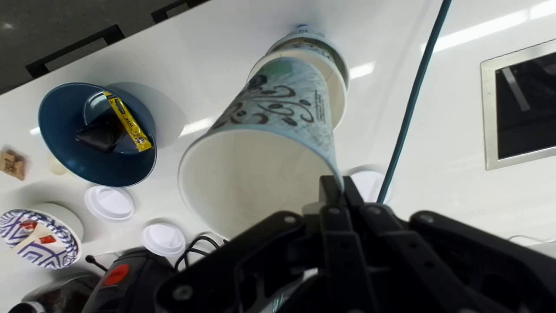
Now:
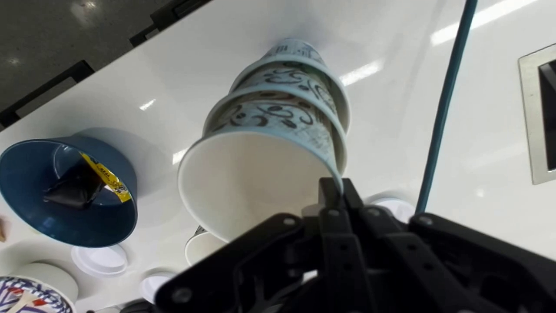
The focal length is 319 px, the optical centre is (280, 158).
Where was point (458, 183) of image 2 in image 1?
[426, 163]
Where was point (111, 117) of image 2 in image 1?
[142, 74]
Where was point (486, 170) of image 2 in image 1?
[449, 154]
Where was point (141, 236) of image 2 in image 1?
[150, 186]
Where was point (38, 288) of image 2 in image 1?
[52, 223]
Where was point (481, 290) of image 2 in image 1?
on the gripper
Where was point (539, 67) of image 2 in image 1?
[497, 70]
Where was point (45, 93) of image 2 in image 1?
[75, 50]
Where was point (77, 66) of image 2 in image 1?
[109, 29]
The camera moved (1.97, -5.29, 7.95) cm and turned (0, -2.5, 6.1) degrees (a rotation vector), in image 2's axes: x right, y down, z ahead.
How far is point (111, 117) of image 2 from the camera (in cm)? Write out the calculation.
Same point in image 1: (142, 74)
Lens distortion: small
With the camera's turn undone = (142, 74) rotated by (0, 2.5, -6.1) degrees = (150, 90)
Shift in x = 150 - 111 = 39 px
Pixels from centre = 150 - 280 = -130 px
Depth = (focal length * move right - pixels from centre * move ahead) / shift = (319 * 1.97 - (-130) * 7.95) / 39 = (628.43 - (-1033.5)) / 39 = 1661.93 / 39 = 42.6 cm
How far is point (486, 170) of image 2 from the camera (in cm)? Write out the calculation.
Same point in image 1: (449, 154)
Lens distortion: small
With the camera's turn undone = (449, 154) rotated by (0, 2.5, -6.1) degrees = (466, 135)
Shift in y = 135 - 170 = -35 px
Pixels from centre = 135 - 158 = -23 px
Depth = (focal length * move down - pixels from centre * move ahead) / shift = (319 * (-5.29) - (-23) * 7.95) / (-35) = (-1687.51 - (-182.85)) / (-35) = -1504.66 / (-35) = 43.0 cm
